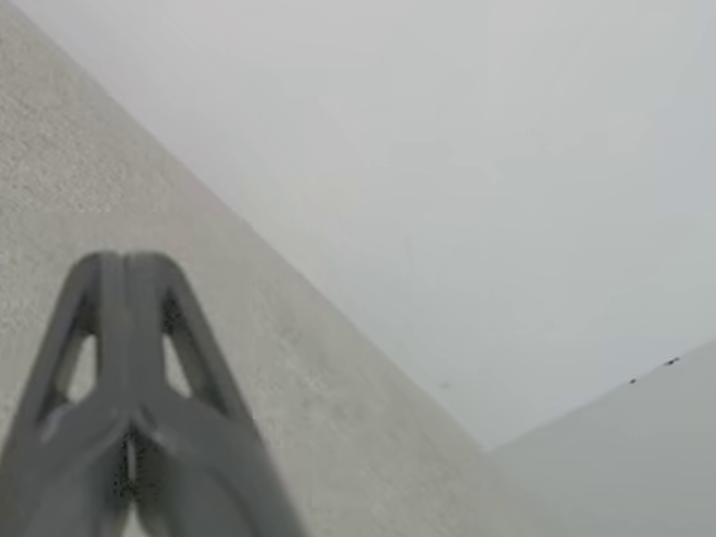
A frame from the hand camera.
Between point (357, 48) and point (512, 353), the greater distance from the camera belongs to point (512, 353).
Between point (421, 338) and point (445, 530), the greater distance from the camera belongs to point (421, 338).
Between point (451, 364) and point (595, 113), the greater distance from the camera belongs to point (451, 364).
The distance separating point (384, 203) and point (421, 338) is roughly 15.3 cm.
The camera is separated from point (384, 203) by 73.9 cm.
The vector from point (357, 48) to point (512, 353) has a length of 34.0 cm.
